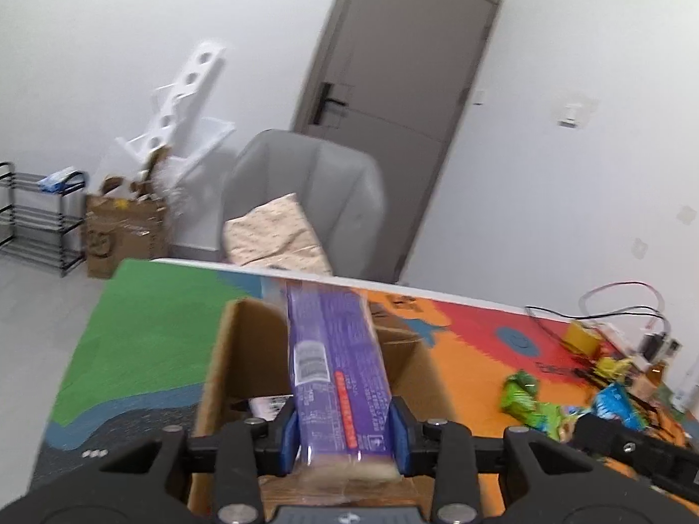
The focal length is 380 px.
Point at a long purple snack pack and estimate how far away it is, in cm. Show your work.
Position in the image: (333, 372)
Edges: (291, 375), (385, 369)
Size in the image = sqrt((385 - 291)^2 + (375 - 369)^2) = 94 px
Real size ≈ 3.8 cm
Depth = focal length * real size / size in the image = 380 * 3.8 / 94 = 15.4 cm
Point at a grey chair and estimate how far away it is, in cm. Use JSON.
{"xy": [305, 200], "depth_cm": 110.8}
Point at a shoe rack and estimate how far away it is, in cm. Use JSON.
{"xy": [33, 216], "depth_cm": 149.0}
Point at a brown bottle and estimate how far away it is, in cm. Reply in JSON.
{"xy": [653, 376], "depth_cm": 54.5}
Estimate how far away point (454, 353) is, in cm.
51.9
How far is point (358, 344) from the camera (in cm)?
15.5
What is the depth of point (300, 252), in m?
1.072
